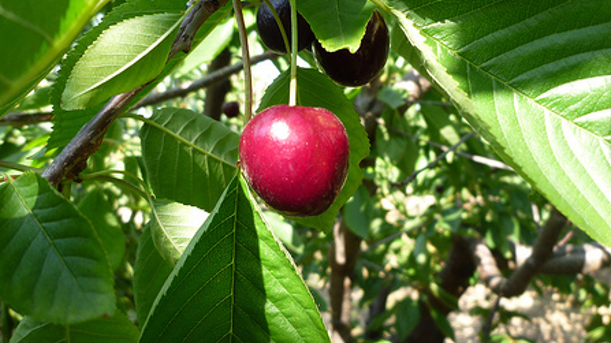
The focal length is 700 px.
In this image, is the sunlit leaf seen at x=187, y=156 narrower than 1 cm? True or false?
False.

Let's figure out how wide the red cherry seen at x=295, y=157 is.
2.2 cm.

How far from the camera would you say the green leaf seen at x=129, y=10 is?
16.7 cm.

